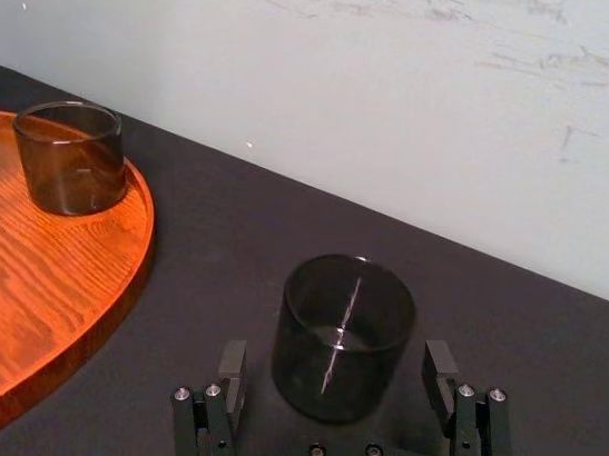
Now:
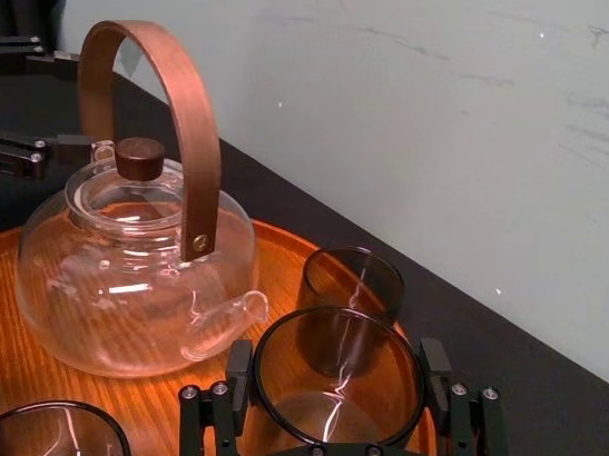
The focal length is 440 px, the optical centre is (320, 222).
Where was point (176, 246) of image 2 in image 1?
out of view
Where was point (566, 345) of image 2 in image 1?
[302, 176]
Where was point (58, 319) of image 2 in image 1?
out of view
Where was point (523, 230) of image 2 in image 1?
[249, 82]
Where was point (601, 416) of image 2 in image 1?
[318, 215]
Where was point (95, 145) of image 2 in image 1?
out of view
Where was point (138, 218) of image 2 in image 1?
out of view
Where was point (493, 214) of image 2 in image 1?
[224, 72]
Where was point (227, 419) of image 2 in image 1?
on the gripper
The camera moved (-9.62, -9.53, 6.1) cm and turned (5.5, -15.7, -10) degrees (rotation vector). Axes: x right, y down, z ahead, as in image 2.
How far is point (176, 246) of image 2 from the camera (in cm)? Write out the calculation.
In image 1: out of view, so can't triangulate
Depth ≈ 23.2 cm
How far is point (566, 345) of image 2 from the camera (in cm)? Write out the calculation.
In image 1: (302, 176)
Lens distortion: small
Corrected for the turn = (302, 176) rotated by (-5.5, 15.7, 10) degrees = (429, 226)
Parallax in x = 429 - 566 = -137 px
Pixels from centre = 429 - 320 = 109 px
Depth = (focal length × move right - pixels from centre × move ahead) / parallax = (440 × (-9.62) - 109 × 6.1) / (-137) = (-4232.8 - 664.9) / (-137) = -4897.7 / (-137) = 35.7 cm
